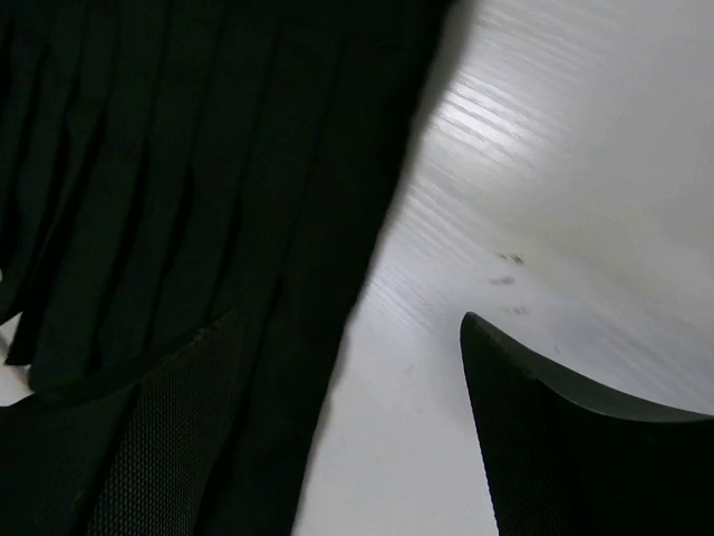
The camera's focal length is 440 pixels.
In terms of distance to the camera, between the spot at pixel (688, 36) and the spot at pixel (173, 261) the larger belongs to the spot at pixel (173, 261).
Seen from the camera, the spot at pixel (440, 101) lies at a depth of 7.3 inches.
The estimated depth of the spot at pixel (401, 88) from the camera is 7.2 inches.
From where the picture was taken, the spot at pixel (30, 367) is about 17.4 inches away.
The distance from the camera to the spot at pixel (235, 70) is 9.1 inches.
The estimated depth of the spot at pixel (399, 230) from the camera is 8.2 inches.
